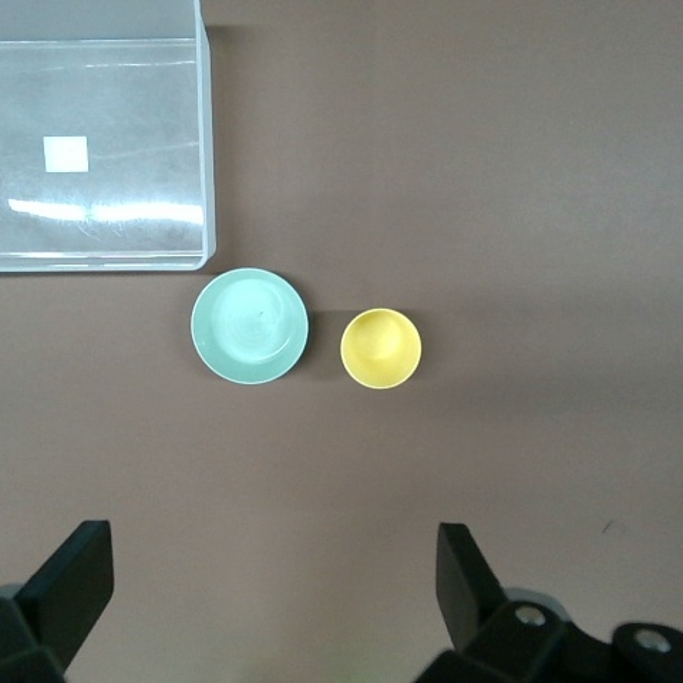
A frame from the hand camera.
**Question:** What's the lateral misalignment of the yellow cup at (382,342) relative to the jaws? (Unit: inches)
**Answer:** right: 3

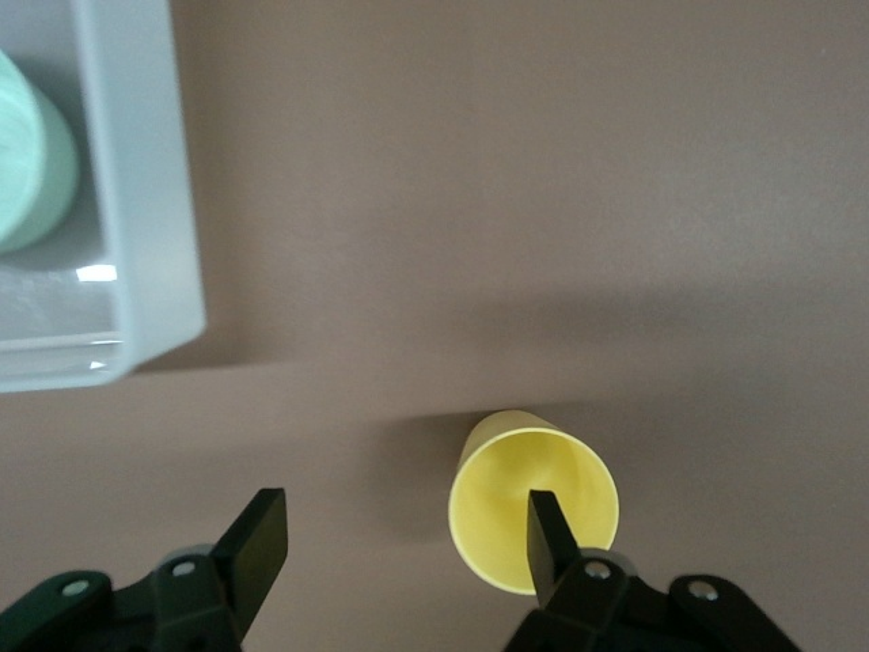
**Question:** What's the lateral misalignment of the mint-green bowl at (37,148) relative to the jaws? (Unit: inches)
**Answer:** left: 7

